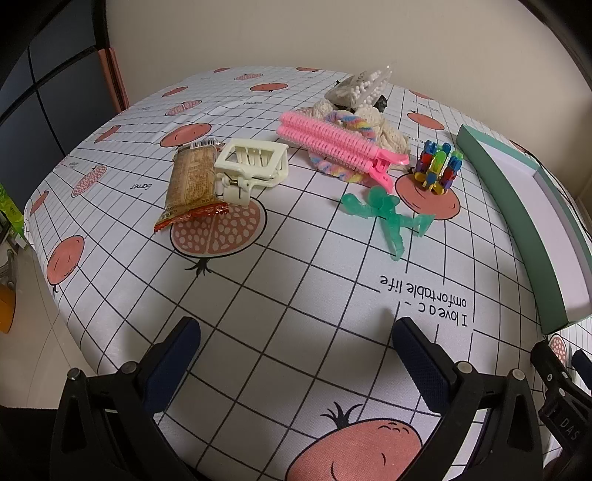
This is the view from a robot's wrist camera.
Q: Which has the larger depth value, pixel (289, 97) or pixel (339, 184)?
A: pixel (289, 97)
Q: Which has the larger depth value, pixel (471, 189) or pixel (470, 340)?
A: pixel (471, 189)
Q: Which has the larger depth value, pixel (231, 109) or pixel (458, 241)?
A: pixel (231, 109)
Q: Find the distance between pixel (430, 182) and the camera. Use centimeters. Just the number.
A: 16.3
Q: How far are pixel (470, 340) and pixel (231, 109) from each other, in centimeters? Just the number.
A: 38.0
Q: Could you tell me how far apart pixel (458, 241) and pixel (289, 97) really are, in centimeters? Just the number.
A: 31.7
